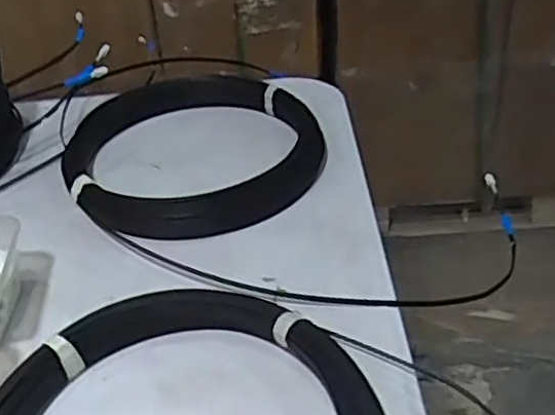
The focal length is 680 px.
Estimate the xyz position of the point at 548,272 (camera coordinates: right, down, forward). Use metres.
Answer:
(0.607, 0.152, 1.605)

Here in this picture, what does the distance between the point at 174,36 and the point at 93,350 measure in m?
1.02

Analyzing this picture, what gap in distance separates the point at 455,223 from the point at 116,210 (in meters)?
1.23

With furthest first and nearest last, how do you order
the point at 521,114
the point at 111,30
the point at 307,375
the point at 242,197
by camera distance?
the point at 521,114, the point at 111,30, the point at 242,197, the point at 307,375

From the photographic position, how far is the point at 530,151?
157.8cm

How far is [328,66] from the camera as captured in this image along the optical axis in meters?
1.46

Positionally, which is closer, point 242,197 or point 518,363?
point 242,197

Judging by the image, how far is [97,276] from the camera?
62.3 centimetres

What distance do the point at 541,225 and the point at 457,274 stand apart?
0.23m

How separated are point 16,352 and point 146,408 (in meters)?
0.14

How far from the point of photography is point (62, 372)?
512 mm

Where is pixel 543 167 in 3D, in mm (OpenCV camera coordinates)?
(590, -84, 1611)

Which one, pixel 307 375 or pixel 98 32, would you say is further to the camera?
pixel 98 32

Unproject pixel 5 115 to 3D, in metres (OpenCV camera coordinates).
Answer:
(-0.336, -0.113, 0.821)

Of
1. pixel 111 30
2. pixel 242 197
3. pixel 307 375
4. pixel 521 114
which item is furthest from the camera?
pixel 521 114

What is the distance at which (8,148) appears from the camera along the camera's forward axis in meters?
0.84

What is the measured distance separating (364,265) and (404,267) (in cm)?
110.0

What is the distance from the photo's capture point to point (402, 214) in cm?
173.2

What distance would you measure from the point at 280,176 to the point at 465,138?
2.943ft

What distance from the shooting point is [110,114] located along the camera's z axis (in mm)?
835

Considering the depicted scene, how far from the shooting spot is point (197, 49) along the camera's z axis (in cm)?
146.1

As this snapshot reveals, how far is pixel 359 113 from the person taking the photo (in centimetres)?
155.4

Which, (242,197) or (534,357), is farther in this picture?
(534,357)
